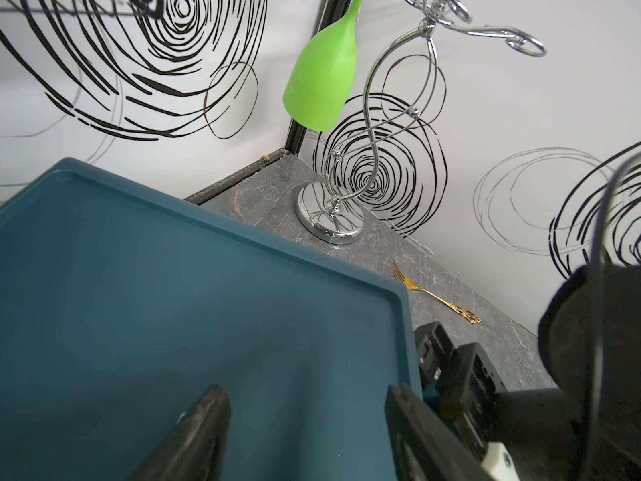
How far from pixel (314, 18) is pixel (228, 71) in centimetres? Just the number.
Answer: 22.5
Judging from the image, how far is pixel (576, 200) from pixel (24, 233) in centimetres? Just the number.
Answer: 67.8
So is pixel (228, 71) further from the camera than 24 centimeters, would you say? Yes or no?
Answer: Yes
Please identify which of pixel (24, 233) and pixel (300, 178) is nearest the camera.
Answer: pixel (24, 233)
How much farther from the viewer is pixel (314, 18) than pixel (426, 465) in centimetres? Just the number.
Answer: 44.1
